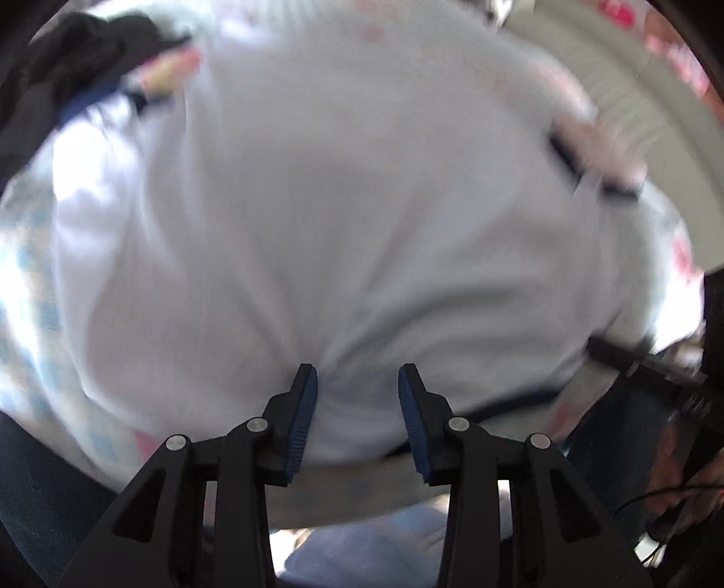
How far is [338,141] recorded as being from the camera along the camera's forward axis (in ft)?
0.56

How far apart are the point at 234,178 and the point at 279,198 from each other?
3.3cm

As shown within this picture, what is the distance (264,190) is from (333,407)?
125mm

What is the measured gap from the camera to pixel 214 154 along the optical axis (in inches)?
5.73

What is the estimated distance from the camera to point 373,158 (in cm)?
17.6

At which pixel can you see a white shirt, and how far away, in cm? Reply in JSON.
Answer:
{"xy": [317, 217], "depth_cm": 15.1}

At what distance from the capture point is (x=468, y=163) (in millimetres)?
213

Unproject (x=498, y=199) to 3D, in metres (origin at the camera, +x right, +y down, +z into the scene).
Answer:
(0.122, -0.086, 0.204)

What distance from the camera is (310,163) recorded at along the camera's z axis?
0.16 m

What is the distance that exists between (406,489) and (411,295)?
0.350 ft

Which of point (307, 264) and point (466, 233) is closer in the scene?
point (307, 264)

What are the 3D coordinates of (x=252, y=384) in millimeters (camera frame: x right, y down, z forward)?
(-47, 38, 117)

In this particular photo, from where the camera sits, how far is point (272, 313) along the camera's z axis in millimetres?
129

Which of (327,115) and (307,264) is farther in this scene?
(327,115)

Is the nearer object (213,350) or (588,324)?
(213,350)

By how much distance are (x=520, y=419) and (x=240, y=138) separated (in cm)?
26.9

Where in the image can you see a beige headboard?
[611, 127]

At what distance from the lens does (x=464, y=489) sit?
0.176 feet

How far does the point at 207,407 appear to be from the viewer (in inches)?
4.22
